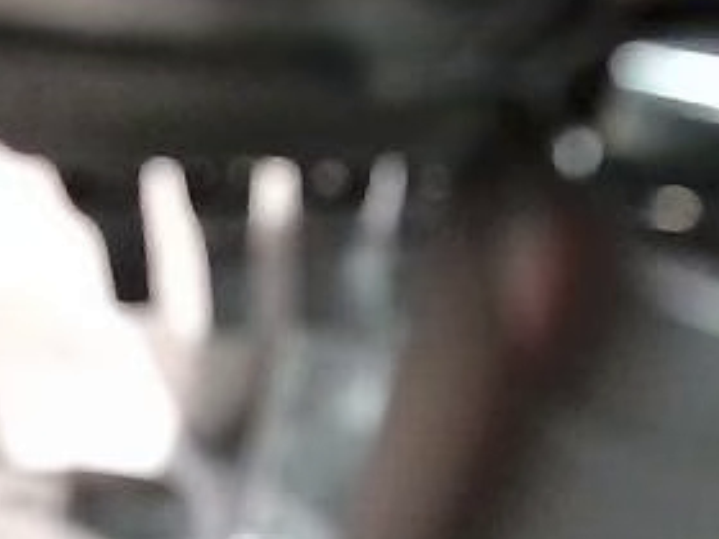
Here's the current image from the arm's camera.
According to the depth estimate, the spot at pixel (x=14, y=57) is 59 mm from the camera.
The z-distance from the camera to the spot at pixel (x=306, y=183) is 129 mm.
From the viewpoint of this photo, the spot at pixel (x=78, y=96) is 63 mm away.
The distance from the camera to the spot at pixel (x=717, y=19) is 54 mm.
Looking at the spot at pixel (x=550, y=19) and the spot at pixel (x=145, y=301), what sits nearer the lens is the spot at pixel (x=550, y=19).
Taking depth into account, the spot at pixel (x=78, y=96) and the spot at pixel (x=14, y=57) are 6 mm apart.
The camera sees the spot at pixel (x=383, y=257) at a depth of 149 mm.
